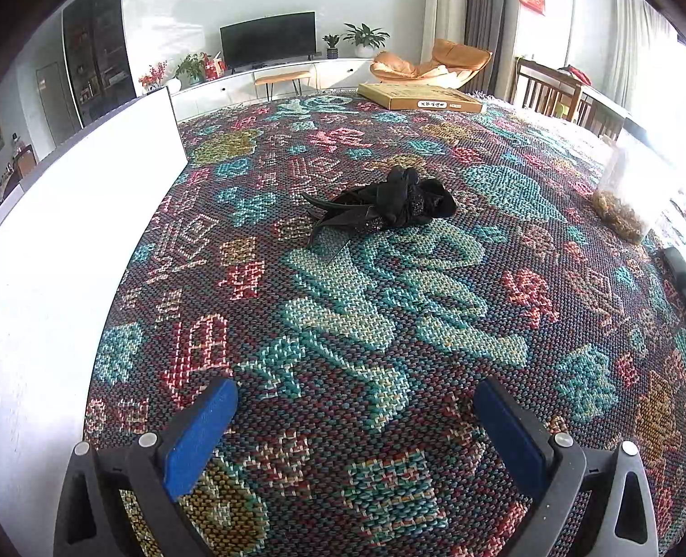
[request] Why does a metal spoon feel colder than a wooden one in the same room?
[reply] Metal conducts heat away from your hand faster than wood does.
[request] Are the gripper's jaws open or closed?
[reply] The gripper is open, with a wide gap between its two jaws.
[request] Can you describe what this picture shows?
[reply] A gripper with blue pads faces a black bundled item on a dark, multicoloured woven cloth, with a flat box further back and a living room with a television and plants in the background.
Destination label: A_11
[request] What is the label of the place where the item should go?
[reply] The item should go to A_11.
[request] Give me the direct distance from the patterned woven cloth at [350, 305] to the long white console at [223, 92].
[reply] 2.752 meters.
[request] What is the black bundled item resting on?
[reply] a colourful patterned woven cloth
